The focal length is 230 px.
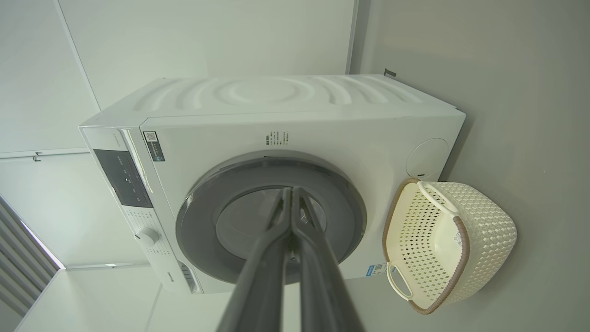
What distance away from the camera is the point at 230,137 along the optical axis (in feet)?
1.366

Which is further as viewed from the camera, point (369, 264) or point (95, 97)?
point (95, 97)

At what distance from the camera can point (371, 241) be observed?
654 mm

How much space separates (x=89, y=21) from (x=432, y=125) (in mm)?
1139

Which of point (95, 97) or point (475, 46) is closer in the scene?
point (475, 46)

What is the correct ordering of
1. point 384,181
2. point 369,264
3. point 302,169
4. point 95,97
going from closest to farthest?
point 302,169 → point 384,181 → point 369,264 → point 95,97

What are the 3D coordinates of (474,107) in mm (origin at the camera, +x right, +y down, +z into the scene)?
(391, -125, 473)

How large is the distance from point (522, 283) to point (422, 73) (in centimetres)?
53.4

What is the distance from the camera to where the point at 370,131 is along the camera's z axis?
1.482ft

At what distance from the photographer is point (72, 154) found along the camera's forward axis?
99.0 cm

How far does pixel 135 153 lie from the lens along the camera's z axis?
40.6 cm

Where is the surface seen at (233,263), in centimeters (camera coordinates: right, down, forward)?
(-15.9, 26.6, 60.8)

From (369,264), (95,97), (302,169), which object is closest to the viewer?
(302,169)

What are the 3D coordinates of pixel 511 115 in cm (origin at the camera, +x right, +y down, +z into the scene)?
(40.1, -9.0, 39.7)

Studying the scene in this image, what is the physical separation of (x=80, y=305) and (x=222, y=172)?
1498 mm

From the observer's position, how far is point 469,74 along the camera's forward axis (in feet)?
1.572

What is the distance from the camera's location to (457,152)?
526 millimetres

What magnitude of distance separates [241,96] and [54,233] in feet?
4.812

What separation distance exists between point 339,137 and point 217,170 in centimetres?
24.6

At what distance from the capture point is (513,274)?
1.323 ft

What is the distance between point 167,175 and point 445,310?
0.754m

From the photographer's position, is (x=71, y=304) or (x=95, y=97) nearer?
(x=95, y=97)

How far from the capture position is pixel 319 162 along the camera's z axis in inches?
17.73
